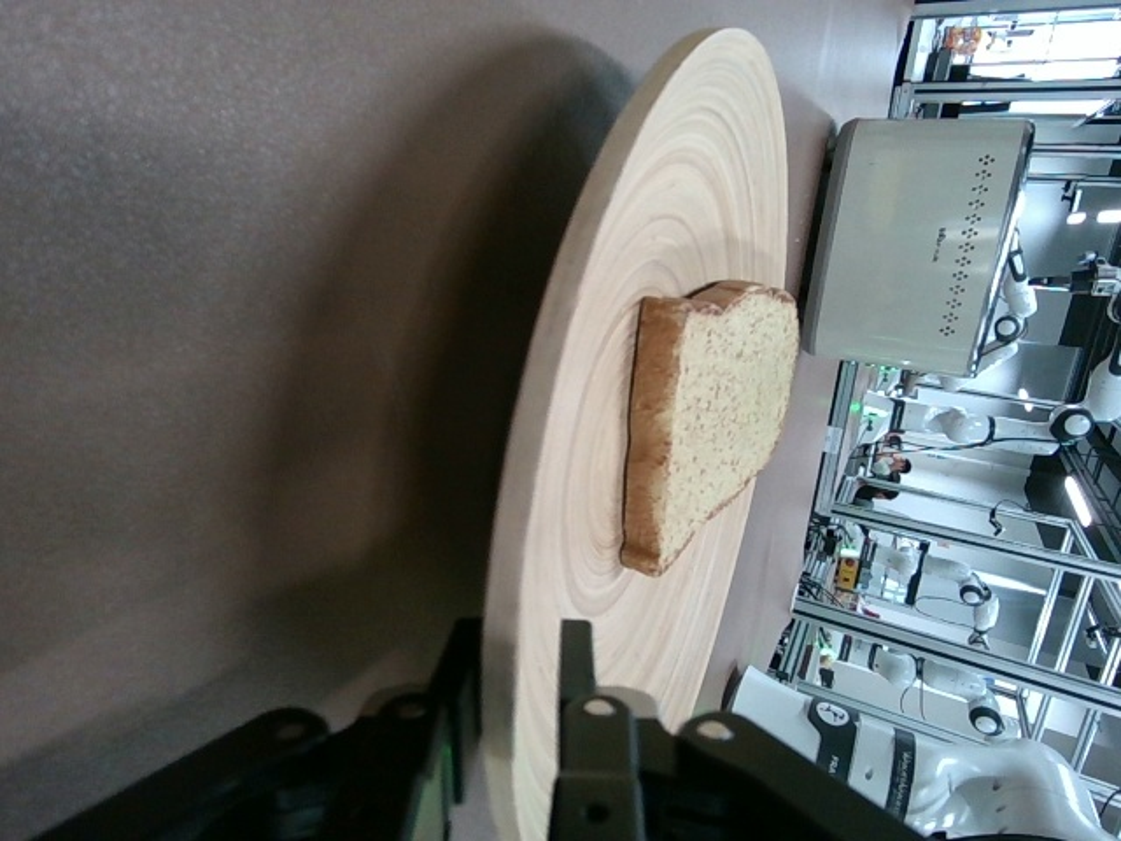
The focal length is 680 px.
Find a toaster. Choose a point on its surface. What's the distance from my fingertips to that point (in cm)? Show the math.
Where the fingertips would meet: at (523, 685), depth ≈ 16.4 cm
Toaster: at (920, 246), depth ≈ 65.6 cm
Forward = object depth - fingertip depth = 65.6 - 16.4 = 49.2 cm
Right of the fingertips ≈ 35.5 cm
Down from the fingertips ≈ -23.9 cm
Distance = sqrt(forward^2 + right^2 + down^2) = sqrt(49.2^2 + 35.5^2 + (-23.9)^2) = 65.2 cm
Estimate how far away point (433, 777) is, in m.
0.101
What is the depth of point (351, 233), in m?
0.144
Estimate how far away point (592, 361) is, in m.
0.218
